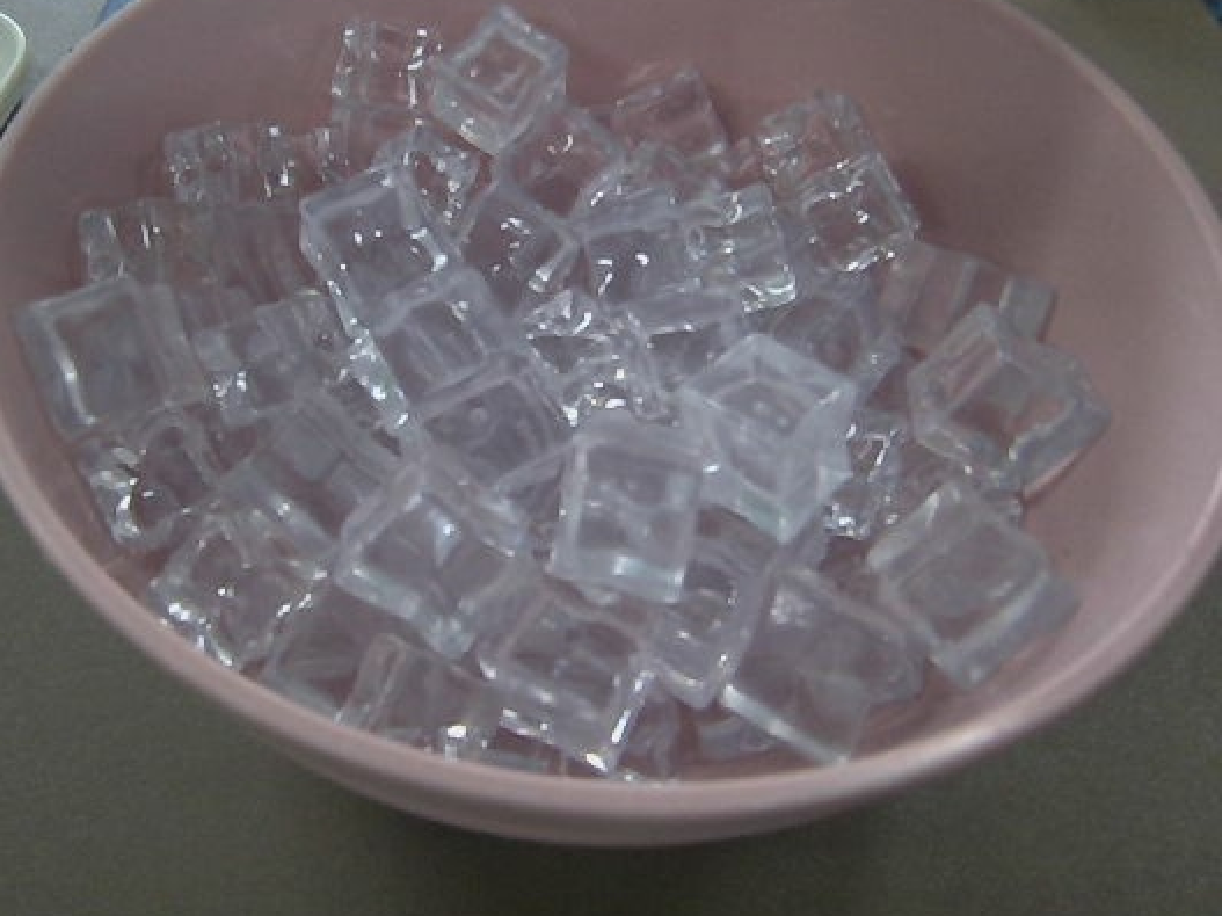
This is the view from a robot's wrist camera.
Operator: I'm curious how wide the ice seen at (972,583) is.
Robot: around 2.4cm
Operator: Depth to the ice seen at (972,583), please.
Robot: around 16.7cm
